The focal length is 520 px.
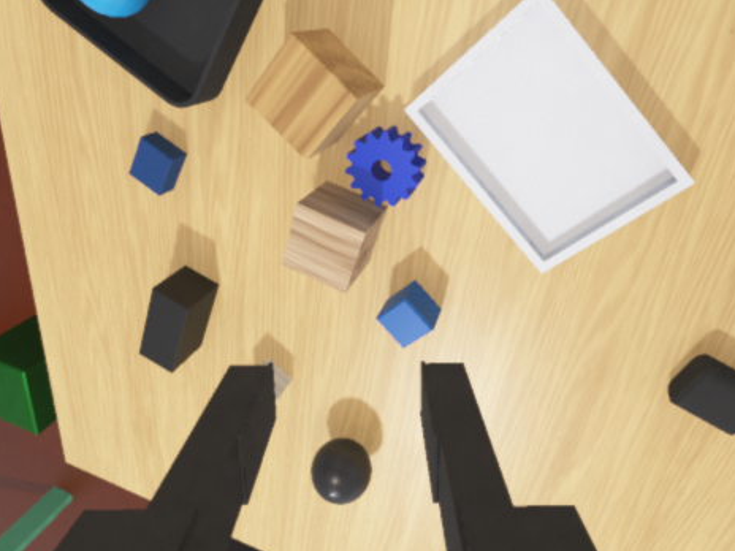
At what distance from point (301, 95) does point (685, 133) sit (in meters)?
0.173

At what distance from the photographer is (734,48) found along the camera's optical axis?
0.668 ft

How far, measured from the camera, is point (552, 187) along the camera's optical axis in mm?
251

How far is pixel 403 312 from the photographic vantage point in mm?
289

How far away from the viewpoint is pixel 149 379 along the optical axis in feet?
1.423

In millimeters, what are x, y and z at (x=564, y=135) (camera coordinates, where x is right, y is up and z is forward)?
(93, 66, 238)

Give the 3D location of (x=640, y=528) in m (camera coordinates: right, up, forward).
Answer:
(0.172, -0.158, 0.333)

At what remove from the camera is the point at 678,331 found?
0.875 ft

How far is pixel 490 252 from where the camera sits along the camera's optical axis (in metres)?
0.281

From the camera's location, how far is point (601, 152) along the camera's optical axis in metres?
0.236

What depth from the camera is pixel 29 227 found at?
0.399m

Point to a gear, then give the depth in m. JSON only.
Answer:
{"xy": [374, 171], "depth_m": 0.269}

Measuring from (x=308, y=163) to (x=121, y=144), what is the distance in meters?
0.134

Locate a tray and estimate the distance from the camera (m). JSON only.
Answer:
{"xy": [547, 135], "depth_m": 0.241}

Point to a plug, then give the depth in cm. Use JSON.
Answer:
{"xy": [723, 396], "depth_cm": 25.6}

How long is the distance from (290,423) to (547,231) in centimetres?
24.4

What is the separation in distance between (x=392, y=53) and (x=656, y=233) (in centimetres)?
15.7

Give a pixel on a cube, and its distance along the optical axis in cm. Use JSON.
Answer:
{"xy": [333, 235], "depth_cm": 26.4}

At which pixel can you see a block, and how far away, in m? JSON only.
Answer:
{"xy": [409, 314], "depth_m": 0.288}
